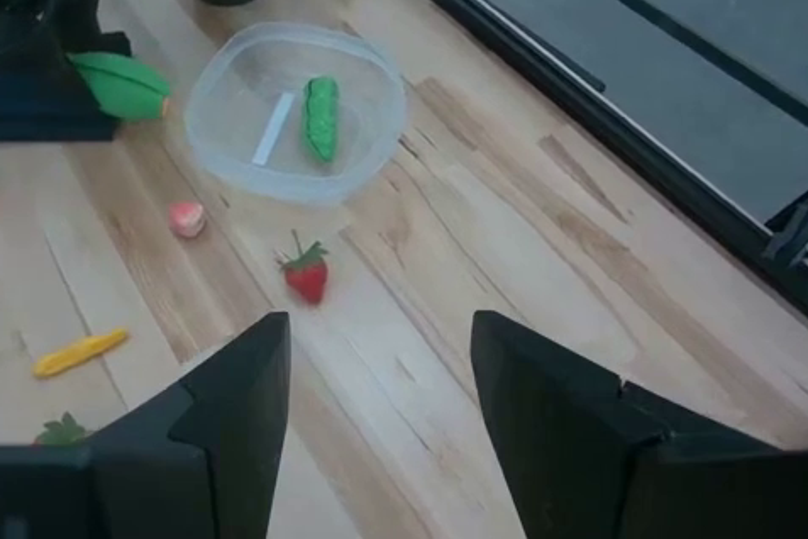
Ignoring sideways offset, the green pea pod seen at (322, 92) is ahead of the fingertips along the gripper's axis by 39.6 cm.
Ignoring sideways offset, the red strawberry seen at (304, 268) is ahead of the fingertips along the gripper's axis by 27.4 cm.
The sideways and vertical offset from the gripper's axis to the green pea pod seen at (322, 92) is 1.8 cm to the left and 0.5 cm up.
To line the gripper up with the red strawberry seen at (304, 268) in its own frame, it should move 3.0 cm to the left and 10.8 cm down.
